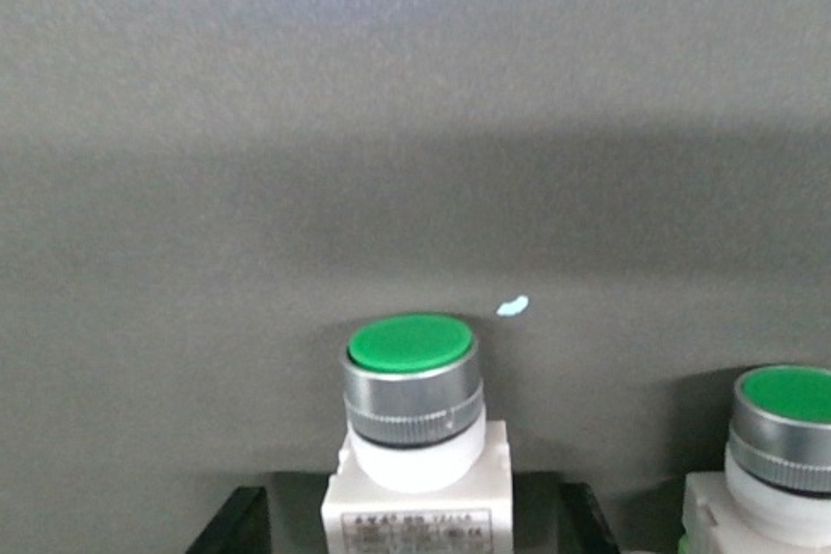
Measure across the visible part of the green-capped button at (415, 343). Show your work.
True span ≈ 2.3 cm
Opposite edges: (349, 343), (470, 343)
Apparent span = 470 − 349 = 121 px
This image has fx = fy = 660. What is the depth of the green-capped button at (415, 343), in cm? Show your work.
Distance = focal length × true span / apparent span = 660 × 2.3 / 121 = 12.5 cm
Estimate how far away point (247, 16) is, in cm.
12.2
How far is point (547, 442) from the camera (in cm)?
15.2
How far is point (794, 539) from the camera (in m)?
0.127
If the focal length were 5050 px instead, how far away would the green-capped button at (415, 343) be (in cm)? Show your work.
Distance = focal length × true span / apparent span = 5050 × 2.3 / 121 = 96.0 cm
